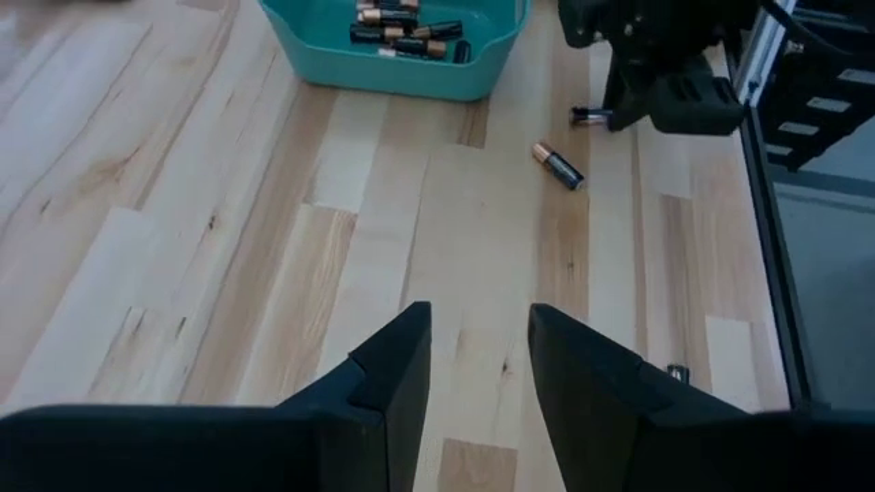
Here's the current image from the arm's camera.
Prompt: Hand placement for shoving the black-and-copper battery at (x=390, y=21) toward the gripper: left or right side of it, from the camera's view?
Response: left

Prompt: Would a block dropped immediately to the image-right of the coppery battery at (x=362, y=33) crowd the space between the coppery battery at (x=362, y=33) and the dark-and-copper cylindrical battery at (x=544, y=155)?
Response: yes

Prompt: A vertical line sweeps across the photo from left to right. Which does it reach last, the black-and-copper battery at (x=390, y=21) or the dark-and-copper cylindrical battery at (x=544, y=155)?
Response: the dark-and-copper cylindrical battery

